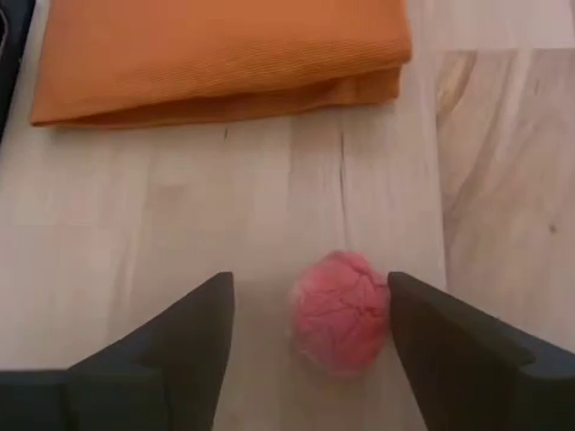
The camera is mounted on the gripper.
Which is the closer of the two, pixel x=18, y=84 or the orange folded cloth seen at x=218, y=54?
orange folded cloth seen at x=218, y=54
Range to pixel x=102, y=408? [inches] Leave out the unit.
1.5
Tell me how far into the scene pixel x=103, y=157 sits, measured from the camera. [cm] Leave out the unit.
11.8
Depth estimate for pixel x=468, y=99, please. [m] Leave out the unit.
0.113
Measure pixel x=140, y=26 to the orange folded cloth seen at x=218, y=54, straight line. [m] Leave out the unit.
0.026
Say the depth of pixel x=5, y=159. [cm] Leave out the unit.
12.0
